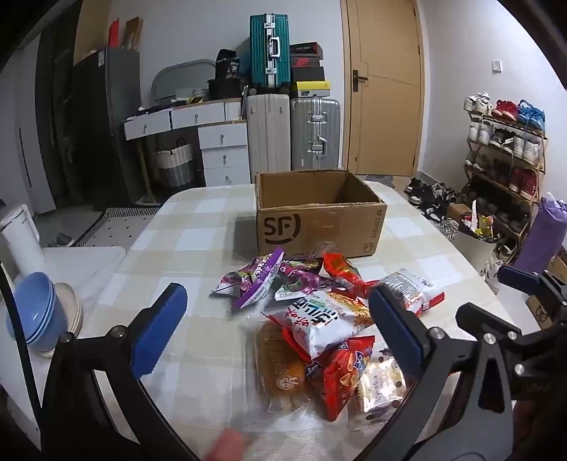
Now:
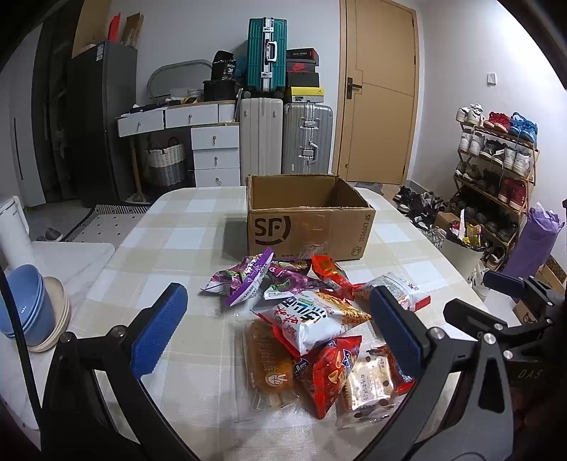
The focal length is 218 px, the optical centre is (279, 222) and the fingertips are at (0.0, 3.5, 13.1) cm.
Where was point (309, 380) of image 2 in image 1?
[320, 383]
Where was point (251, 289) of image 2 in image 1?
[262, 290]
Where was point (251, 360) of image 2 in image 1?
[262, 363]
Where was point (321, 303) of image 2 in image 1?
[332, 304]
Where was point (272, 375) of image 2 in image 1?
[283, 378]
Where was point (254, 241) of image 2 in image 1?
[264, 241]
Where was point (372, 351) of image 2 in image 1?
[385, 351]
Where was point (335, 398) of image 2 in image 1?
[347, 400]
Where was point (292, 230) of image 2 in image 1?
[303, 228]
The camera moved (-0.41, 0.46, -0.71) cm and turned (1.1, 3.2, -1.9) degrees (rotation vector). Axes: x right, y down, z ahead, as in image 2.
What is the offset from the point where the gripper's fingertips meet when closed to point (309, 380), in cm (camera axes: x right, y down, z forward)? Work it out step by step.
Match in image 1: (320, 383)
Lens distortion: too large to triangulate
Depth ≈ 16.8 cm
Right of the camera ≈ 2.9 cm
Down from the camera ≈ 15.3 cm
From the fingertips = (right, down, depth) − fingertips = (2.9, 15.3, 16.8) − (0.0, 3.5, 13.1) = (2.9, 11.8, 3.7) cm
Between the fingers? no
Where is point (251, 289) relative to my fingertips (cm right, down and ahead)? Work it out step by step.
Match in image 1: (262, 290)
Lens distortion: small
Corrected for the turn = (262, 290) rotated by (-1.1, -3.2, 1.9) degrees = (247, 294)
Disparity in y = 294 − 289 = 5 px, too small to triangulate
Depth ≈ 28.2 cm
Right of the camera ≈ -3.7 cm
Down from the camera ≈ 9.0 cm
From the fingertips = (right, down, depth) − fingertips = (-3.7, 9.0, 28.2) − (0.0, 3.5, 13.1) = (-3.7, 5.5, 15.1) cm
Between the fingers? no
